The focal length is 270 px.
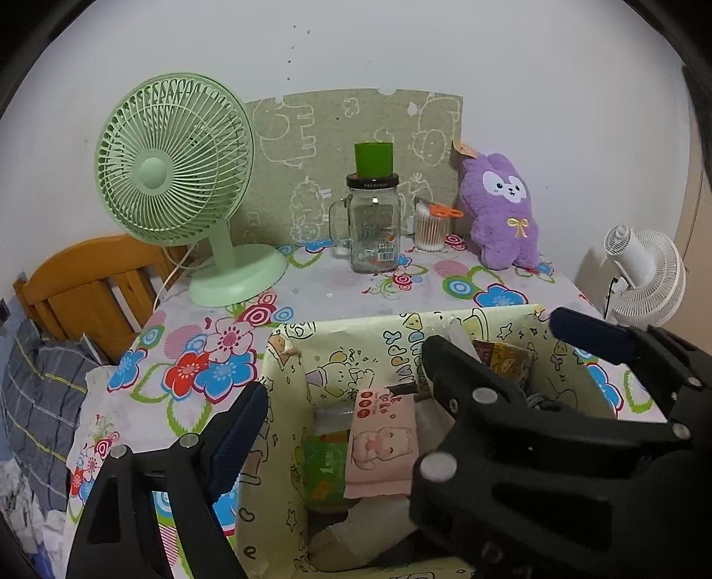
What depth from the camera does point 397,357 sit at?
7.06 inches

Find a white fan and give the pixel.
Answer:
(645, 276)

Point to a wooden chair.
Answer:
[89,285]

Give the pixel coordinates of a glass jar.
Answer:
(374, 227)

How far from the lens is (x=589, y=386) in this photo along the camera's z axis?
115mm

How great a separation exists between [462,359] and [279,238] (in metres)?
0.480

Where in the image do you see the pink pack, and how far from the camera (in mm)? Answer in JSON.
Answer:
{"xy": [382, 445], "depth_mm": 136}

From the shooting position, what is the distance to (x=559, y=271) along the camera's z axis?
39.4 centimetres

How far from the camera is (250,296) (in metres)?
0.365

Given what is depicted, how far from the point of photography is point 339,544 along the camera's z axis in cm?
11.0

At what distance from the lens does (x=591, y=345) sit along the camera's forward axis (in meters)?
0.102

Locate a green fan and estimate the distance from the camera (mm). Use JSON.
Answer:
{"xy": [174, 161], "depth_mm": 197}

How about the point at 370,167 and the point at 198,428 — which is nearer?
the point at 198,428

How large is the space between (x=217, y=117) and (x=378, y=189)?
0.699ft

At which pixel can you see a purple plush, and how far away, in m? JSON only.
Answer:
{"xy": [503, 214], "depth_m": 0.370}

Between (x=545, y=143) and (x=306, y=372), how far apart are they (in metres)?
0.619

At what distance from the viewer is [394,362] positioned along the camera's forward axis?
181 mm

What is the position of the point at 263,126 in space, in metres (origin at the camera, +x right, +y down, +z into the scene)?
(-0.162, -0.312, 0.365)

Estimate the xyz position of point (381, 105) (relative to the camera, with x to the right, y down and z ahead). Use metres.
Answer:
(0.037, -0.344, 0.363)

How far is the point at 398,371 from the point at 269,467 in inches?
4.28

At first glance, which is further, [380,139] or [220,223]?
[380,139]

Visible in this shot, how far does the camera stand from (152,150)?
0.179m

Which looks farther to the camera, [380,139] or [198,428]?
[380,139]
